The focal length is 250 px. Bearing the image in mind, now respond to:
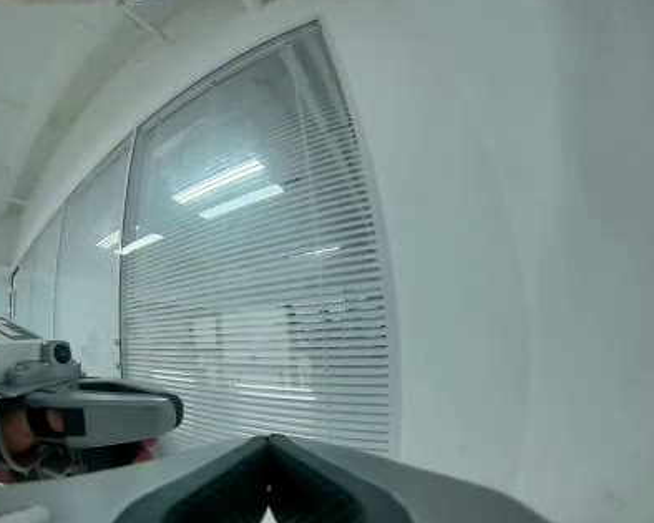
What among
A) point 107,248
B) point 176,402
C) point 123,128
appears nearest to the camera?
point 176,402

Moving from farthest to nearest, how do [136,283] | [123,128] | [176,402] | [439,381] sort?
[123,128], [136,283], [439,381], [176,402]

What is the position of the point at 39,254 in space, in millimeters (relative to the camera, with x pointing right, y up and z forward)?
(-2953, 244, 1589)

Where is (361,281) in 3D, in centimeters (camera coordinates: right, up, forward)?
(8.7, -4.9, 64.2)

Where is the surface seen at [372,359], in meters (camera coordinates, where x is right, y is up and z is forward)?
(0.117, -0.233, 0.585)

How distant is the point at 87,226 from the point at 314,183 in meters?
1.586

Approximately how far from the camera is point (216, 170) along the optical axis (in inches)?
35.06

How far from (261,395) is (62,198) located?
257.3 centimetres

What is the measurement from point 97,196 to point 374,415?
6.396 ft

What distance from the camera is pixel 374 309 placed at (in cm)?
61.6

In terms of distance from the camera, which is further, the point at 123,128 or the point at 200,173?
the point at 123,128

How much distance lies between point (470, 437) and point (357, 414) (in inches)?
10.81

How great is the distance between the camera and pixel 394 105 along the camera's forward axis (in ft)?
2.410

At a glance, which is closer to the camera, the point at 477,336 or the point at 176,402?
the point at 176,402

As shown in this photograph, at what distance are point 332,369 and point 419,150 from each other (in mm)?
623

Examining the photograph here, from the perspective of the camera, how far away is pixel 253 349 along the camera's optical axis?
67.1 centimetres

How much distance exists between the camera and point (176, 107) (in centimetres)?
111.8

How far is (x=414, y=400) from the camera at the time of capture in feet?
1.741

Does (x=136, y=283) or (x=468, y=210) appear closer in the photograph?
(x=468, y=210)

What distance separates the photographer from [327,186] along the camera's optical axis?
0.735 metres

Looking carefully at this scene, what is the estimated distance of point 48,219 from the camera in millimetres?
1603

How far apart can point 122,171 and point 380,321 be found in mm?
1586

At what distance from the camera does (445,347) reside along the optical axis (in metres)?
0.546
